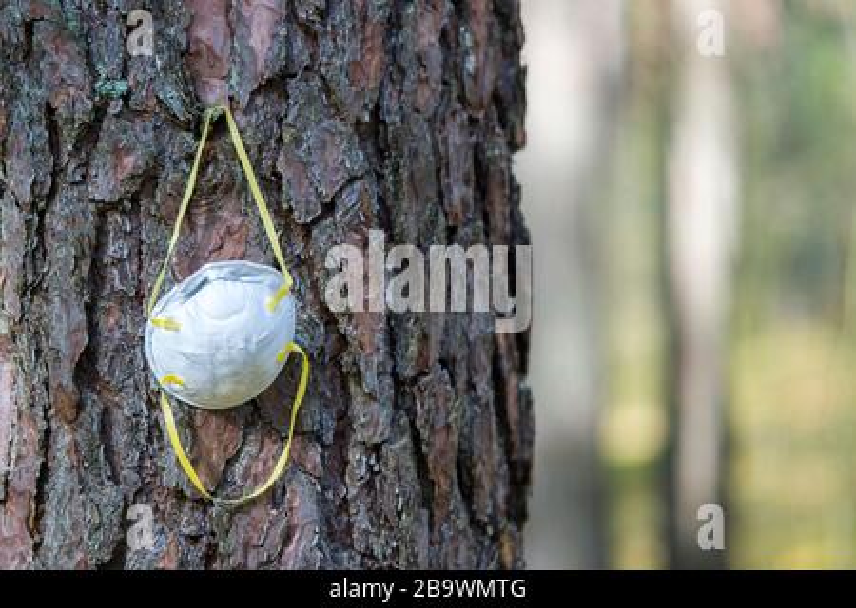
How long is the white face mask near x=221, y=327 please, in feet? approximately 1.1 ft
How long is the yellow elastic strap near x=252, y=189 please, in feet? approximately 0.6 ft
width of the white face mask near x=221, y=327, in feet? approximately 0.4 ft
